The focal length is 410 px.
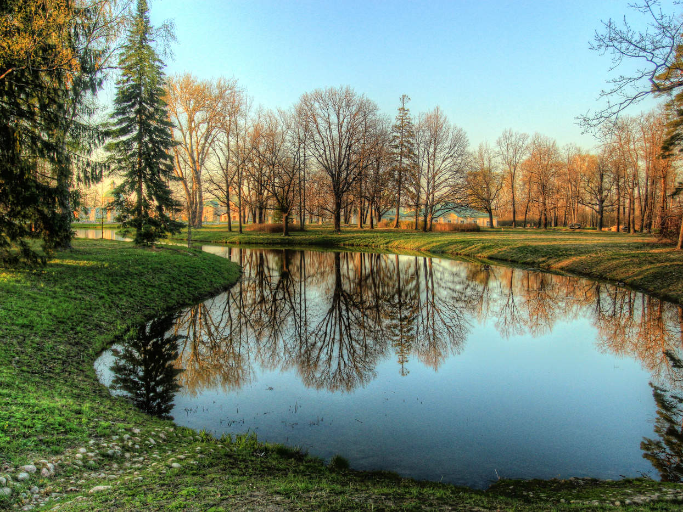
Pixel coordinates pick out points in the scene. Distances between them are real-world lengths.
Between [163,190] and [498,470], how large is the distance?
23691 millimetres

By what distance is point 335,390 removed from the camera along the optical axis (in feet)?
26.2

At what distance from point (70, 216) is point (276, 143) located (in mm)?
37054

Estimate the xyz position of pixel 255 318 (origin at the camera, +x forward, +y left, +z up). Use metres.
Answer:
(13.38, 2.80, -2.05)

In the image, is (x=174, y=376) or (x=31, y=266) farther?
(x=31, y=266)

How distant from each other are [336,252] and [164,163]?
50.9 ft

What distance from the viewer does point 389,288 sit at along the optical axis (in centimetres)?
1869

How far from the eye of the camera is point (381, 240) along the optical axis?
41.5 m

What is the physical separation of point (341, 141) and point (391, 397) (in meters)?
41.0

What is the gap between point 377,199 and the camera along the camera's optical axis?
54004mm

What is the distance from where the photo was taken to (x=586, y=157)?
2450 inches

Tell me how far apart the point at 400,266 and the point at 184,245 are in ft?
48.0

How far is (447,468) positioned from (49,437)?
4857 millimetres

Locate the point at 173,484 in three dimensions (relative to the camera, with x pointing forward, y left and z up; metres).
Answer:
(4.10, 1.67, -2.28)

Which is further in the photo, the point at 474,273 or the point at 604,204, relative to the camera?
the point at 604,204

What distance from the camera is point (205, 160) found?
48578mm

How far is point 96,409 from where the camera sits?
6.06 meters

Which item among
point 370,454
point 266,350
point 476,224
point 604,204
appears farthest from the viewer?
point 604,204

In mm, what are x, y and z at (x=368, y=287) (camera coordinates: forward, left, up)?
(19081, -1267, -1467)

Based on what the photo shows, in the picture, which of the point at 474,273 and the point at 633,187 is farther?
the point at 633,187

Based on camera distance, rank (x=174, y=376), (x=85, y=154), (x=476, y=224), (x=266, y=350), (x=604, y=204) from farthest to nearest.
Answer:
1. (x=604, y=204)
2. (x=476, y=224)
3. (x=85, y=154)
4. (x=266, y=350)
5. (x=174, y=376)

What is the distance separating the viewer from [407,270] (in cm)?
2480

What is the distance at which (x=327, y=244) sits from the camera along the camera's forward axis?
42872mm
